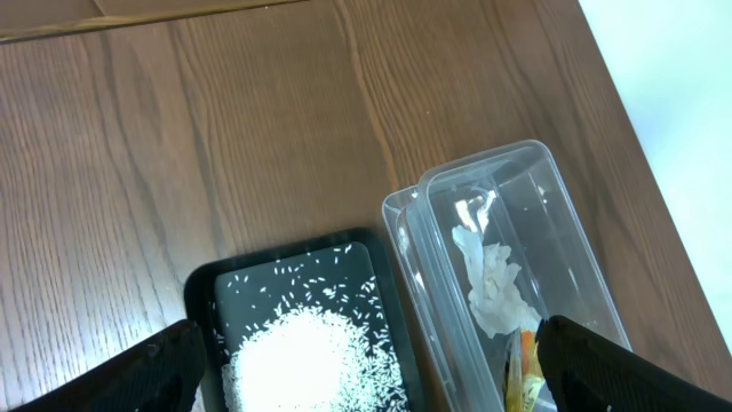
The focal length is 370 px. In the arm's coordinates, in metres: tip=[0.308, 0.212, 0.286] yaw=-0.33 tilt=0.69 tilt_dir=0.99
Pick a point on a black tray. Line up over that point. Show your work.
Black tray: pixel (222, 315)
Spot straight below the gripper: (306, 299)
Gap right in the image ≈ -0.079 m
Gap up in the image ≈ -0.016 m
Image right, in the arm's axes = (cos(yaw), sin(yaw)) = (cos(-0.33), sin(-0.33)) = (0.946, -0.324)
Image up, in the arm's axes = (-sin(yaw), cos(yaw)) = (0.324, 0.946)
Move = gap right × image right + gap up × image up = -0.079 × (0.946, -0.324) + (-0.016) × (0.324, 0.946) = (-0.080, 0.010) m
Goal = tip + move = (0.308, 0.212) + (-0.080, 0.010) = (0.228, 0.222) m
Length of the move = √((-0.080)² + 0.010²) = 0.081 m
Lined up already (within 0.02 m)? 0.081 ≥ 0.02, so no
